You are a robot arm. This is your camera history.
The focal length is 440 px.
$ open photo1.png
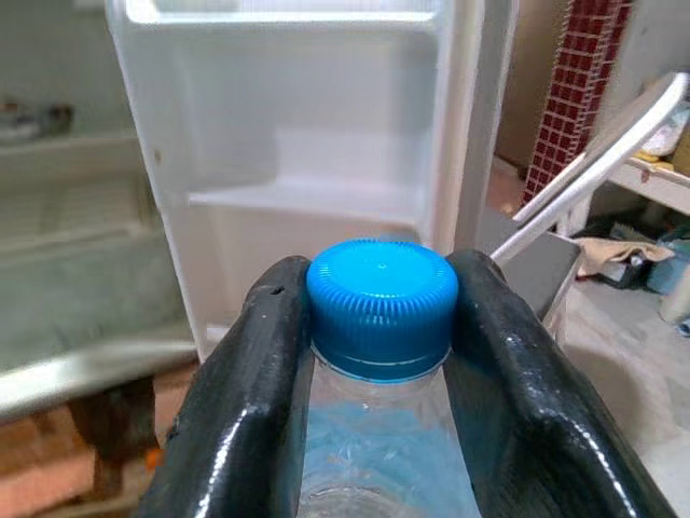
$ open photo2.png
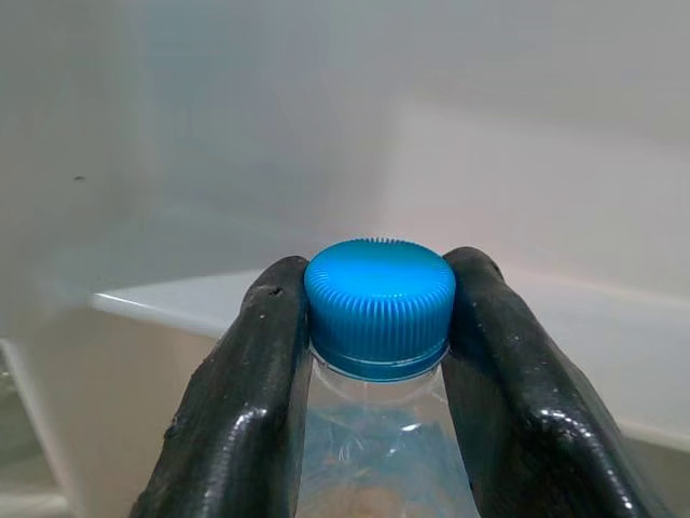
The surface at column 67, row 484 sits 211 mm from the camera.
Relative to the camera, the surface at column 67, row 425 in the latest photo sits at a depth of 196 mm.
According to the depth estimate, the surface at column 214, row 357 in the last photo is 66 mm from the camera.
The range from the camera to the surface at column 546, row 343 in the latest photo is 65 mm.
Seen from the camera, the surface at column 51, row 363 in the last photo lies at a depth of 176 mm.
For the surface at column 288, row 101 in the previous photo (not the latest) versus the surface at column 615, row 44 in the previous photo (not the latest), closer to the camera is the surface at column 288, row 101 in the previous photo (not the latest).
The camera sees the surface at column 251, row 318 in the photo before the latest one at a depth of 71 mm.
